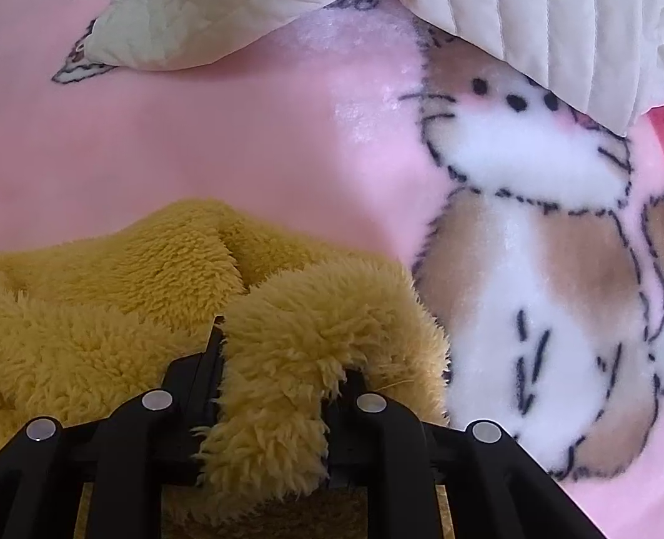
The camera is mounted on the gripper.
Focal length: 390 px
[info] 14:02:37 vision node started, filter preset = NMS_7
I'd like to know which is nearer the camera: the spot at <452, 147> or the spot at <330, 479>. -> spot at <330, 479>
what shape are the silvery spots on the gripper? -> they're round, like little discs.
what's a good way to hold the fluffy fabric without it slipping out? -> pinch a thick fold firmly
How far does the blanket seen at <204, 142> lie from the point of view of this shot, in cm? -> 20.7
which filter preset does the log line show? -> NMS_7
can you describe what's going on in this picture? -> a black gripper is reaching into a fuzzy yellow fabric, with a fold of it bunched up between the jaws. underneath is a soft pink blanket printed with a brown and white cartoon animal. some white quilted fabric lies along the top edge.
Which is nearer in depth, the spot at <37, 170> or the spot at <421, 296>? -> spot at <421, 296>
